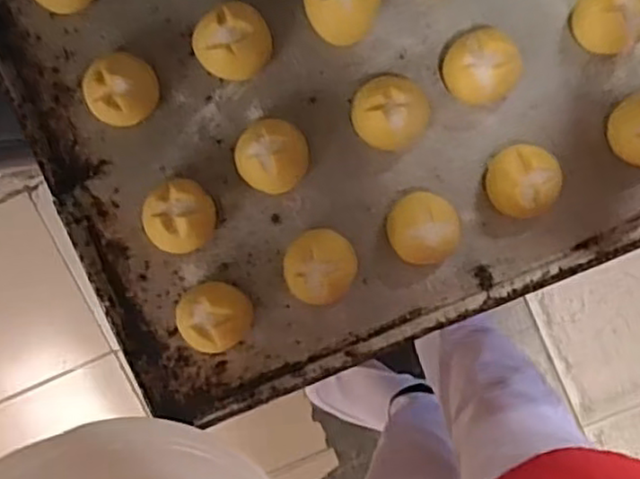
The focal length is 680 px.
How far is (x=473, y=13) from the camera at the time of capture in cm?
39.2

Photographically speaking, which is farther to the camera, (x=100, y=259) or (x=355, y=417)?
(x=355, y=417)

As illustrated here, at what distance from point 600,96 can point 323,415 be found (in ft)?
2.789

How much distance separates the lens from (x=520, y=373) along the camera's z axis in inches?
29.19

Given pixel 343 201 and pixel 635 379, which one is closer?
pixel 343 201

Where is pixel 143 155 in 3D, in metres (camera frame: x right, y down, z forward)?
(-0.104, -0.049, 0.400)

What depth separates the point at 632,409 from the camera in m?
1.140

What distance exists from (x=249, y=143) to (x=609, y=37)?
0.207 meters

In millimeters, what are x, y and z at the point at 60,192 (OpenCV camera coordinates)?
(-150, -27, 397)

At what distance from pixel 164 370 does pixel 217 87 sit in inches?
6.73

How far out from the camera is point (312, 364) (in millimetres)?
404

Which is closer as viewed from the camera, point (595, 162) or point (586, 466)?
point (595, 162)

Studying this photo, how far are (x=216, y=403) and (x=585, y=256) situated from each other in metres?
0.234

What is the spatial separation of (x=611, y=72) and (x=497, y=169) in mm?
91

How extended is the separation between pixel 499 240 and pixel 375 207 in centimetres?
7.6

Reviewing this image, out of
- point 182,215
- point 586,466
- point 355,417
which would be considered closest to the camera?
point 182,215

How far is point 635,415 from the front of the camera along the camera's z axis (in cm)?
114.1

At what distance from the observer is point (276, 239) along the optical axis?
1.334 ft

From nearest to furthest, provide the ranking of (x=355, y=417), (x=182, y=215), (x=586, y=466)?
(x=182, y=215) < (x=586, y=466) < (x=355, y=417)

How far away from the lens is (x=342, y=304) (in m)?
0.405

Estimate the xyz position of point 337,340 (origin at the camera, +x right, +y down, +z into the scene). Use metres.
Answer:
(0.010, 0.060, 0.405)

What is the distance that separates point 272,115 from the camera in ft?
1.318

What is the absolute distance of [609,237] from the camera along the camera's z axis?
0.394 meters
